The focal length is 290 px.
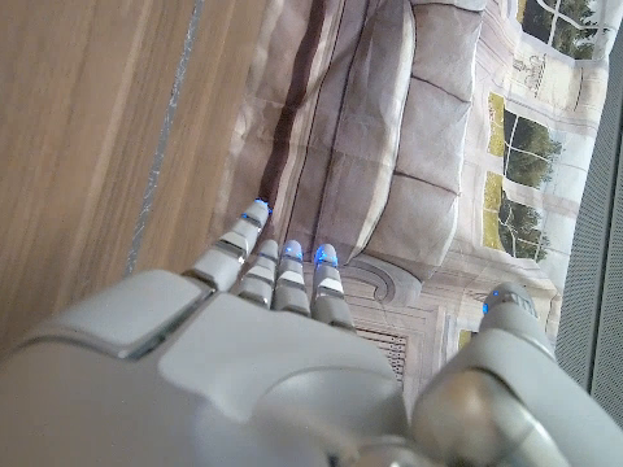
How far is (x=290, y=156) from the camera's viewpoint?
556 millimetres

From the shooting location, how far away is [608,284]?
118.9cm

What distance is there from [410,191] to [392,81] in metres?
0.20

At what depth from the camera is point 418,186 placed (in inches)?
21.46

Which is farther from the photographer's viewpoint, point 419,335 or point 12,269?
point 419,335

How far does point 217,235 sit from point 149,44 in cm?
34.4

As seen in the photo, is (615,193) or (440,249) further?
(615,193)

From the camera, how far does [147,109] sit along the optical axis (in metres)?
0.26

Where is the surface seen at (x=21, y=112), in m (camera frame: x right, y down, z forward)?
(-0.141, -0.054, 0.150)

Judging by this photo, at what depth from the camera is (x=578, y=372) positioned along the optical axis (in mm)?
1198

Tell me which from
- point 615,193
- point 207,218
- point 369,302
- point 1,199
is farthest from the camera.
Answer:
point 615,193

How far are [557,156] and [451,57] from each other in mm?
363

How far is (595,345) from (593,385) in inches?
5.97

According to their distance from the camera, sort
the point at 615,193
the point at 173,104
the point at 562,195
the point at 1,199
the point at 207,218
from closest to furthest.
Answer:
the point at 1,199 < the point at 173,104 < the point at 207,218 < the point at 562,195 < the point at 615,193

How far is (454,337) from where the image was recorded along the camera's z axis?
61.7 cm

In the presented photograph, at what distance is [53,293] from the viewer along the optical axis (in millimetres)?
198

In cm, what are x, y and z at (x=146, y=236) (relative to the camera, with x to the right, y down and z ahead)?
(-17.0, 0.4, 30.8)

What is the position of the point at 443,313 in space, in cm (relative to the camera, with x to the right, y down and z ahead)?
(29.0, 16.3, 62.1)

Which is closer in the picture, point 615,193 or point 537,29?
point 537,29

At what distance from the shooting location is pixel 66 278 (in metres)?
0.21

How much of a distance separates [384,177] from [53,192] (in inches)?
18.36

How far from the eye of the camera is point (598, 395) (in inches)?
43.65

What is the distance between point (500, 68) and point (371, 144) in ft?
1.29
